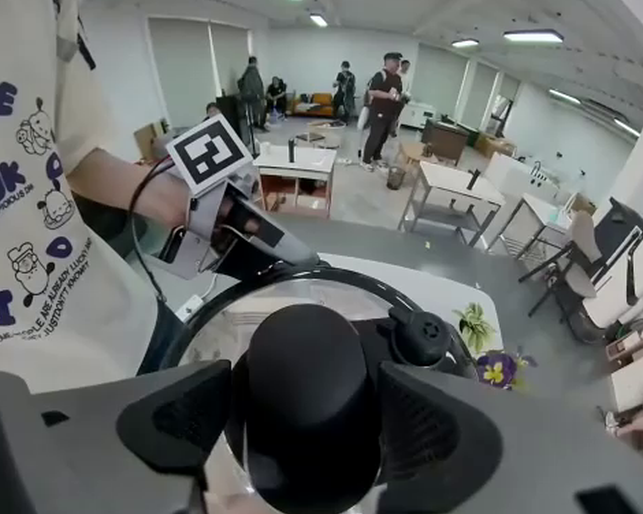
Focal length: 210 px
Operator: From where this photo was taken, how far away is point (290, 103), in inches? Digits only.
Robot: 199.5
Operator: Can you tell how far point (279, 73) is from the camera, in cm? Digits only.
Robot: 457.9
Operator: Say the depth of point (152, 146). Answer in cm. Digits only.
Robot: 197.7
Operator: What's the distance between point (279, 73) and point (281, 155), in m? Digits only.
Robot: 5.260
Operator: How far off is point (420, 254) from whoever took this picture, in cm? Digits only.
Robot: 161.0
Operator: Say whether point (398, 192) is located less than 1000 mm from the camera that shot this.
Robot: No.
